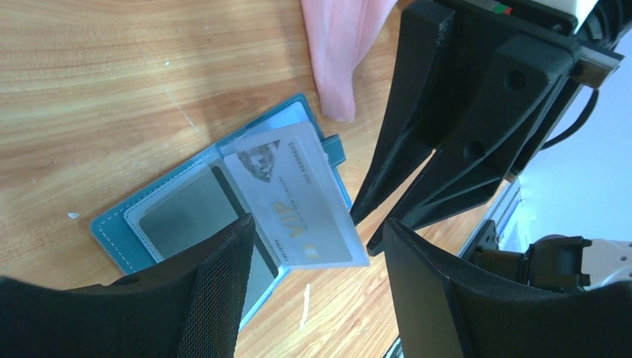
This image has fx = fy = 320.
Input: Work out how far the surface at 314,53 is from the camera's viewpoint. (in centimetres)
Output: It's roughly 24.2 cm from the lens.
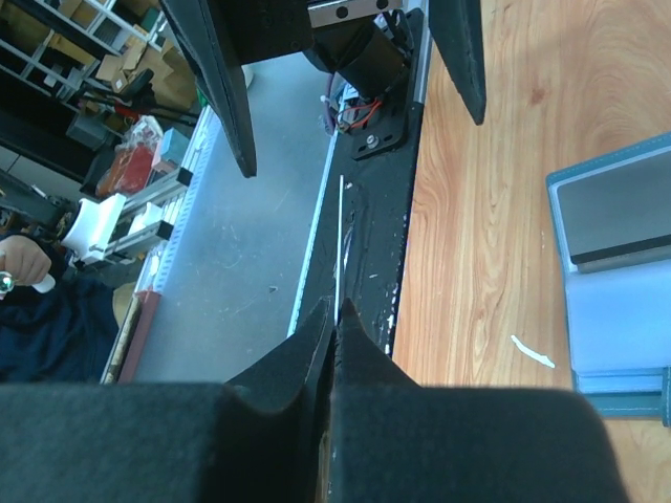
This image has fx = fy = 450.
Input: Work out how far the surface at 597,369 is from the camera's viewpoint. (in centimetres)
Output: It's roughly 23.4 cm from the lens.
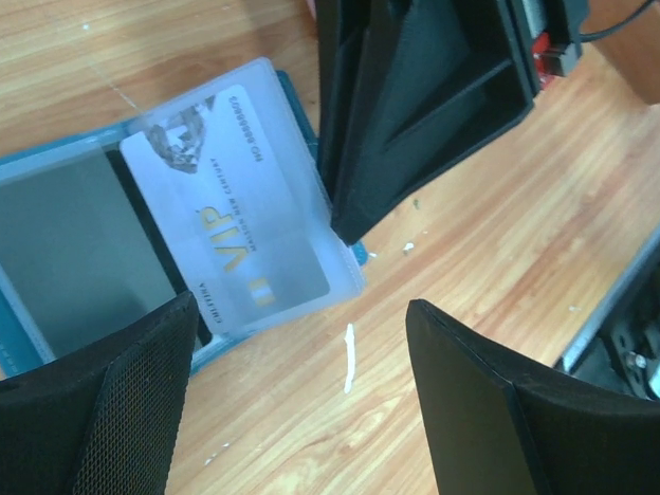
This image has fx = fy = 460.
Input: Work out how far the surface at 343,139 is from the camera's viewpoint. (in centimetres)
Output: It's roughly 16.2 cm from the lens.
